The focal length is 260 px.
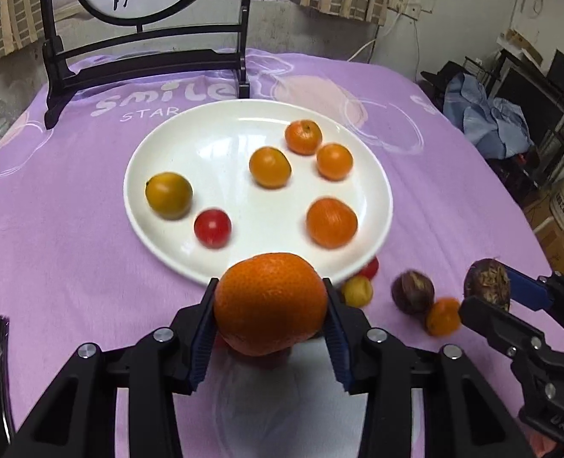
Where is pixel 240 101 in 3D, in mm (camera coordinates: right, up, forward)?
(-51, 162, 302)

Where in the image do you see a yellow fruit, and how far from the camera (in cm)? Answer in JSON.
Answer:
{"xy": [356, 290], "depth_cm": 19.1}

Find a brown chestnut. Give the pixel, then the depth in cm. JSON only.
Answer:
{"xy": [411, 292], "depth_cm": 20.0}

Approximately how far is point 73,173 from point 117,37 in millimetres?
244

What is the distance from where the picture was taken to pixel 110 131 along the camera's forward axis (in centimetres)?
27.7

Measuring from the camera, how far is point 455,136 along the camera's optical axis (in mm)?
417

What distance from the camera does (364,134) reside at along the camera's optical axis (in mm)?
346

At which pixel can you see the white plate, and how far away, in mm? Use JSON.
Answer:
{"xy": [230, 120], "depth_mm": 299}

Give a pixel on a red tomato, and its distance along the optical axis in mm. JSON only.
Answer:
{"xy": [212, 227], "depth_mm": 191}

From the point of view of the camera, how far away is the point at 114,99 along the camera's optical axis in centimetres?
32.7

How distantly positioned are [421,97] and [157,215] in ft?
1.931

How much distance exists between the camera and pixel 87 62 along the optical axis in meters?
0.378

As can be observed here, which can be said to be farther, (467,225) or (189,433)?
(467,225)

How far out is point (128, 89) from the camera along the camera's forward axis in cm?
34.5

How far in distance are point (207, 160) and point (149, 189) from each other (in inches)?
3.63

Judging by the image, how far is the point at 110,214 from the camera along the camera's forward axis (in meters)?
0.213

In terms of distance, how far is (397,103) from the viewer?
42.8cm

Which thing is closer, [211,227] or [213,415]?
[213,415]

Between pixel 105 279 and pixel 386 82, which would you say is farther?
pixel 386 82

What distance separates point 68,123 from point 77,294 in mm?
300

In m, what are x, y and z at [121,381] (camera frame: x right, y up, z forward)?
(-0.050, -0.049, 0.062)

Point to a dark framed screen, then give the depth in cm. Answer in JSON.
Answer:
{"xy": [145, 17], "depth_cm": 26.1}
